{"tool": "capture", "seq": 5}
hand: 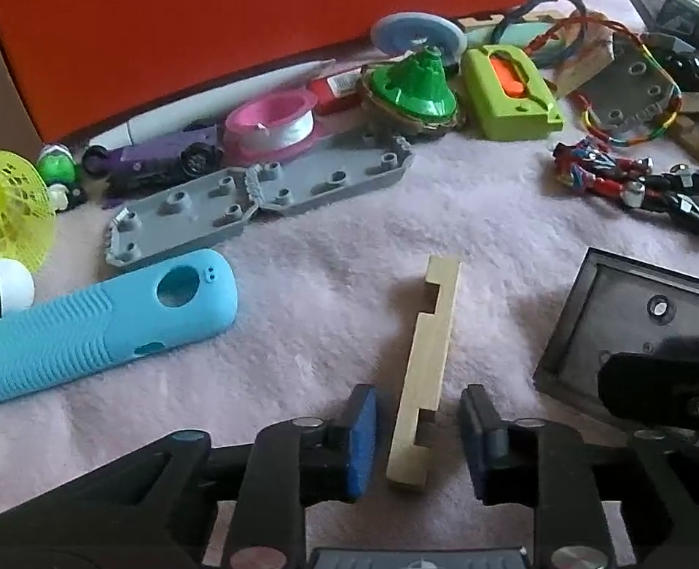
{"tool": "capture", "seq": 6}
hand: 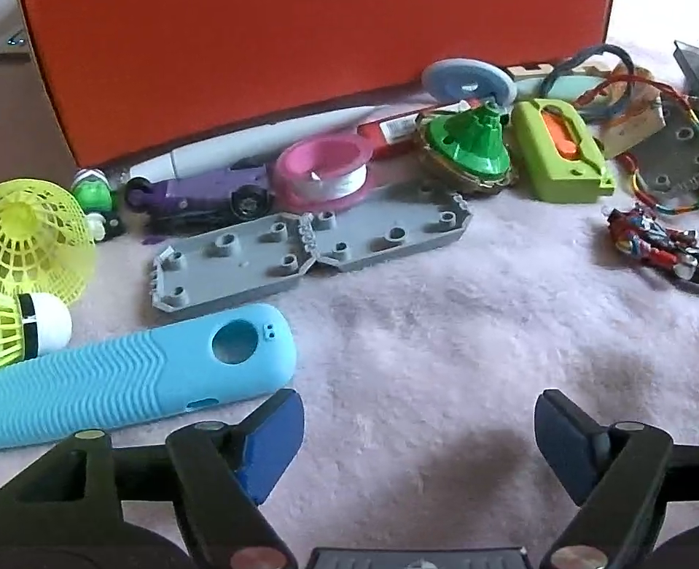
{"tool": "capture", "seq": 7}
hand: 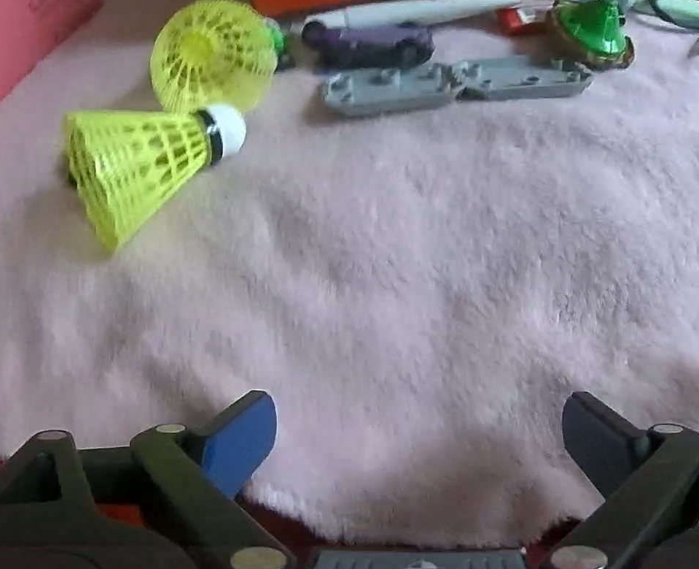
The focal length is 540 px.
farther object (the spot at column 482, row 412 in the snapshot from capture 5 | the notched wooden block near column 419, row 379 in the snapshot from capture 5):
the notched wooden block near column 419, row 379 in the snapshot from capture 5
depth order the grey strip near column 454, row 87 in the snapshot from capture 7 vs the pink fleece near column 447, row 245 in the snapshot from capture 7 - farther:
the grey strip
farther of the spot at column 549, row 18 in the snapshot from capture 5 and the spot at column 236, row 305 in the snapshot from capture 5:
the spot at column 549, row 18 in the snapshot from capture 5
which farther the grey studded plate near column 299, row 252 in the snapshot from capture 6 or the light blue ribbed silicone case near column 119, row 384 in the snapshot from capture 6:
the grey studded plate
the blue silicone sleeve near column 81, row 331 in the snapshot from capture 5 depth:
18.3 cm
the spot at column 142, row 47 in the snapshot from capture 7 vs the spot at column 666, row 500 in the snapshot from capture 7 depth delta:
26.3 cm
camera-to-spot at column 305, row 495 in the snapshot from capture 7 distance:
16.7 cm
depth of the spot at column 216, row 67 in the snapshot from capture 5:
26.9 cm
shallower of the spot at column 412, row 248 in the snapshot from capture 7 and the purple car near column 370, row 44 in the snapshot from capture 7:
the spot at column 412, row 248 in the snapshot from capture 7
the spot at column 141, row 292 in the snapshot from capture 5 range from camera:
19.1 cm
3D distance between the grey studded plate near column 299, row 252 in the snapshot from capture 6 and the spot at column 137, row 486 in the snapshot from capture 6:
14.5 cm
